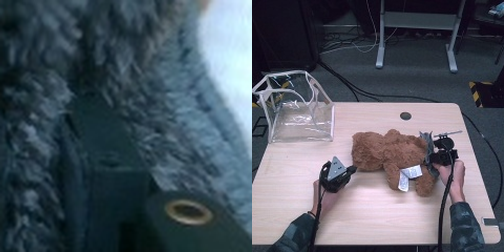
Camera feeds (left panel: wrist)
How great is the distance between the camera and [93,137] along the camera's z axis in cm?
8.7

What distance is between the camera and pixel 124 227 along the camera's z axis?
8.2cm

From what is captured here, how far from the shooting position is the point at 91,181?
0.080 meters

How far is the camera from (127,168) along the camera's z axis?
0.080m

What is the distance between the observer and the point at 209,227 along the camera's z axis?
0.076 metres

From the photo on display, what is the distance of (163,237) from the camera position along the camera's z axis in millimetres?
72

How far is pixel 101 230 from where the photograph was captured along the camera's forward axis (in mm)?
82

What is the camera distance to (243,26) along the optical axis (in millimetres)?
157
